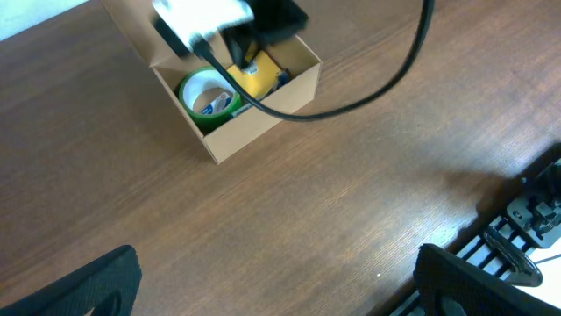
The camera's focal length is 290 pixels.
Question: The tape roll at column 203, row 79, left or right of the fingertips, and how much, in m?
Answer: left 0.123 meters

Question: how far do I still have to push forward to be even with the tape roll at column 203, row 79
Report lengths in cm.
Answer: 39.1 centimeters

